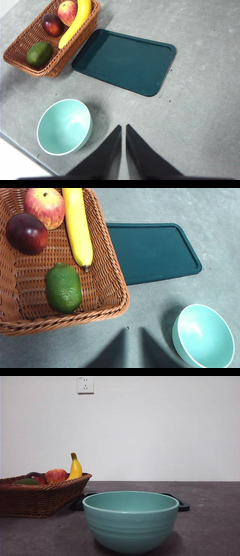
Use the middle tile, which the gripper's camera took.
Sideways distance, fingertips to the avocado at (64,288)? 10.5 centimetres to the left
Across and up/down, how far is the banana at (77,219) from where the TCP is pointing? 10.7 centimetres to the left and 4.8 centimetres up
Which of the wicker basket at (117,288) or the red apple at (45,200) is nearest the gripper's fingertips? the wicker basket
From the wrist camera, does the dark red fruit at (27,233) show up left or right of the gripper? left
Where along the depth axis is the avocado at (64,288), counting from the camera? 30.9 centimetres
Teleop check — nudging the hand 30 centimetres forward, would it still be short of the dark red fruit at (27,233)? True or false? false
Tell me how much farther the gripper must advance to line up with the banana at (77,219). 29.8 centimetres
